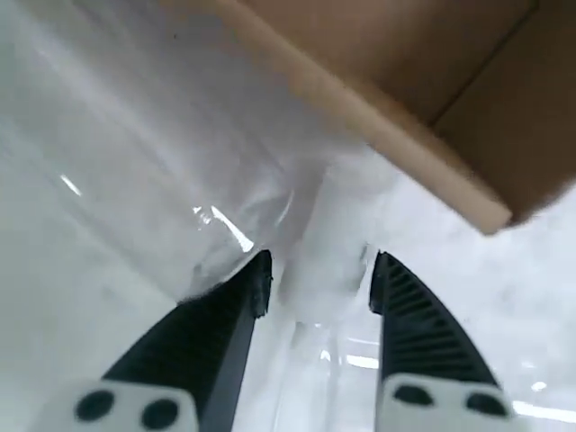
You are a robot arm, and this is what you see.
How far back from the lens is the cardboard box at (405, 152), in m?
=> 0.069 meters
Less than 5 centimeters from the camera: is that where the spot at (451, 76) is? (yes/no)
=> no
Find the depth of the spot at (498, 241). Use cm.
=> 13.2 centimeters
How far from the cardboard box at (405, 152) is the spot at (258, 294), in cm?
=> 6.9 centimeters
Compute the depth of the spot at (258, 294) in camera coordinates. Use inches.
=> 4.7 inches
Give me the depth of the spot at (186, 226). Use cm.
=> 13.4 centimeters
